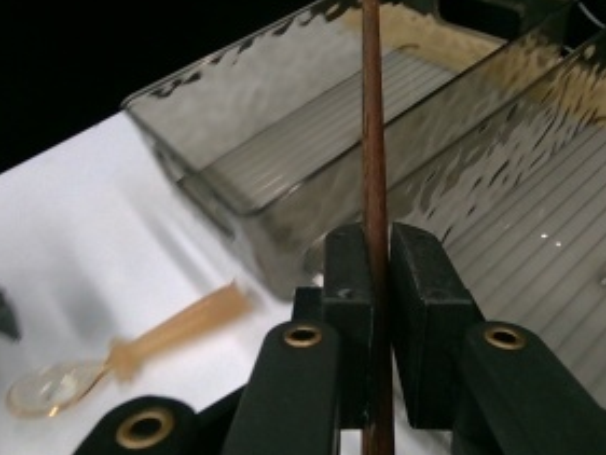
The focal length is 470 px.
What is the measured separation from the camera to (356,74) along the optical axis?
409 millimetres

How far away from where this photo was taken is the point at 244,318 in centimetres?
26.9

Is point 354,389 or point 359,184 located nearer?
point 354,389

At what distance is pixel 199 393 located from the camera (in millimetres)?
244

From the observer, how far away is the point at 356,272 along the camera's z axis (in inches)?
3.18

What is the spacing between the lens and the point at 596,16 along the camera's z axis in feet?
4.108

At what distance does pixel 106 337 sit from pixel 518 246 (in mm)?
244

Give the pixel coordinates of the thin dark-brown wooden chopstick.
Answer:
(372, 130)

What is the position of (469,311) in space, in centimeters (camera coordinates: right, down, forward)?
(2.6, 1.3, 7.1)

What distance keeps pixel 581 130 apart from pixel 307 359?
1.058ft

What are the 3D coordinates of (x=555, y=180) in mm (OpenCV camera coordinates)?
(159, -30, 285)

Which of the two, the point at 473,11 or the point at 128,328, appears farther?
the point at 473,11

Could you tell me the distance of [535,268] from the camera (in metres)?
0.247

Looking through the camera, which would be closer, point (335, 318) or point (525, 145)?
point (335, 318)

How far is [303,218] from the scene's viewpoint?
230mm

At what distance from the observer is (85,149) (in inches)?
16.52

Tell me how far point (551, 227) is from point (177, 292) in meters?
0.225

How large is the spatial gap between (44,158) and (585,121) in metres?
0.433
